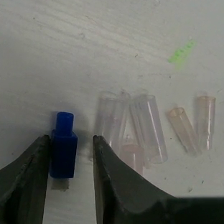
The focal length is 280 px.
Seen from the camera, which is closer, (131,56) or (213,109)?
(131,56)

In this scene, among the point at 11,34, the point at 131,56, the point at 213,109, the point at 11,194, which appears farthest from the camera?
the point at 213,109

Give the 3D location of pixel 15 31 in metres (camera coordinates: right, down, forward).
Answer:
(-0.048, -0.039, 0.132)

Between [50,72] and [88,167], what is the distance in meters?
0.059

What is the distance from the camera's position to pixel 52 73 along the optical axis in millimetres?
143

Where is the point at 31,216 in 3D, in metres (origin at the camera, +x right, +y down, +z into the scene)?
(-0.028, 0.036, 0.097)

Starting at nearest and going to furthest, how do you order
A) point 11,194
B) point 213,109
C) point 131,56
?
point 11,194 → point 131,56 → point 213,109

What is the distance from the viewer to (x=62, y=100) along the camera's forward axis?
14.8cm

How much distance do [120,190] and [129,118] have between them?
0.276 feet

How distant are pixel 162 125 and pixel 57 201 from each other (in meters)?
0.076

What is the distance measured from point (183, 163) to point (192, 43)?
75mm

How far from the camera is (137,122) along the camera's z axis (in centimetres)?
16.7

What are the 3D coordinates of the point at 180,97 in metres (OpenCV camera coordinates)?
(0.041, -0.009, 0.174)

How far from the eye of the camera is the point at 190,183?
19.1cm

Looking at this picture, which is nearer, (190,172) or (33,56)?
(33,56)

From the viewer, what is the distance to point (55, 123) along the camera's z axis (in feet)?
0.490

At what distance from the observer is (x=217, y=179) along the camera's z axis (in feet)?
0.651

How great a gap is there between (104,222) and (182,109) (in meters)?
0.107

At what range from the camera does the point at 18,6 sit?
0.426 ft

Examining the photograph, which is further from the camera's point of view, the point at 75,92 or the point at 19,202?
the point at 75,92

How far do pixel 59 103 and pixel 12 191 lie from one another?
0.243 feet

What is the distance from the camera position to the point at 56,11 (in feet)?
0.449

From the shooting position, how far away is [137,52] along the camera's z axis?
0.157 meters
